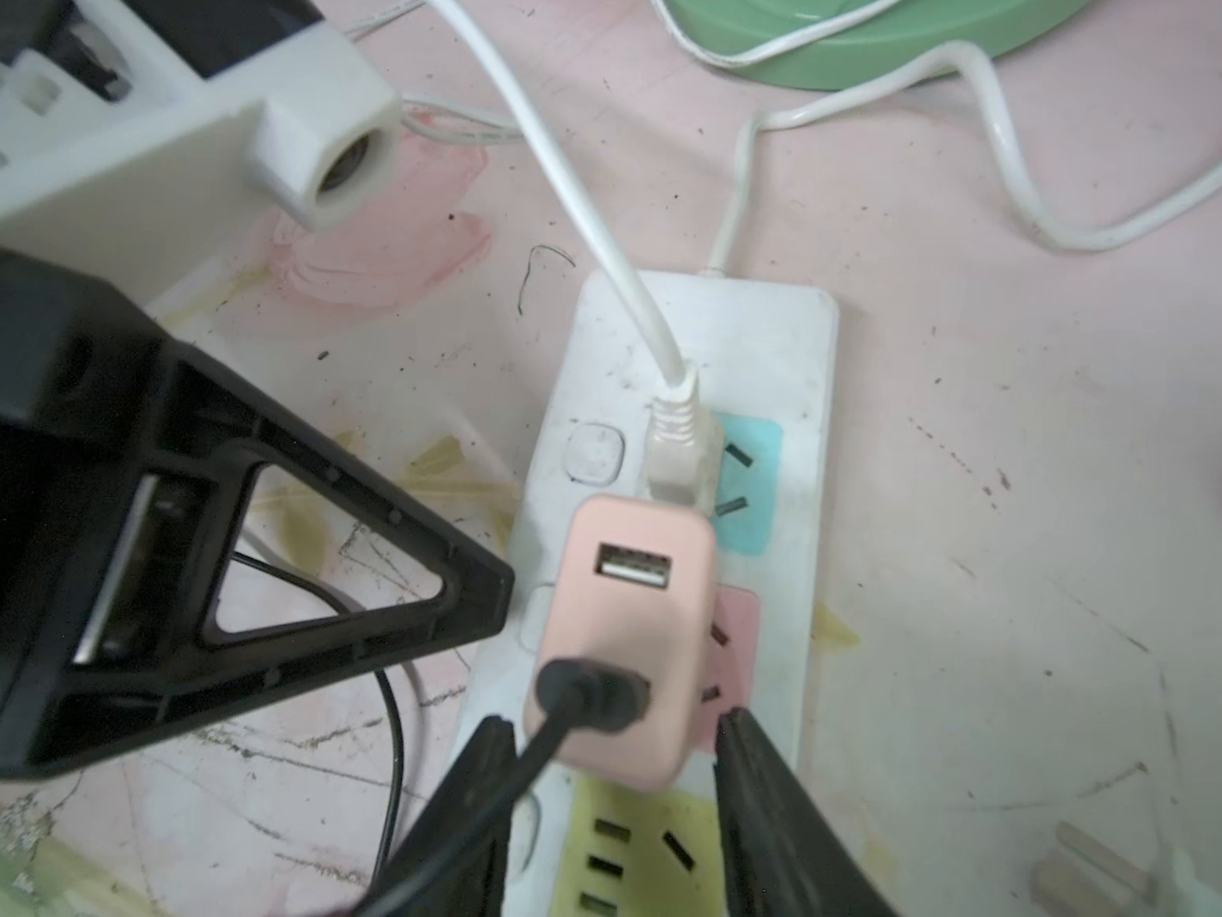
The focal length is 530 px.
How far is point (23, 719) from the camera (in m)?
0.075
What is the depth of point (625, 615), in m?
0.087
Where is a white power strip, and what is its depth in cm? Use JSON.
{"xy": [754, 333], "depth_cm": 15.2}
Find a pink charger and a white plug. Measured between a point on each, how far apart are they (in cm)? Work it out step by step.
Pink charger: at (634, 591), depth ≈ 8.8 cm
White plug: at (687, 434), depth ≈ 11.6 cm
Offset across the image ≈ 2.8 cm
Depth offset = 11.6 - 8.8 = 2.8 cm
Distance = √(offset across the image² + depth offset²) = √(2.8² + 2.8²) = 4.0 cm
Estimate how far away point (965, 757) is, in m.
0.132
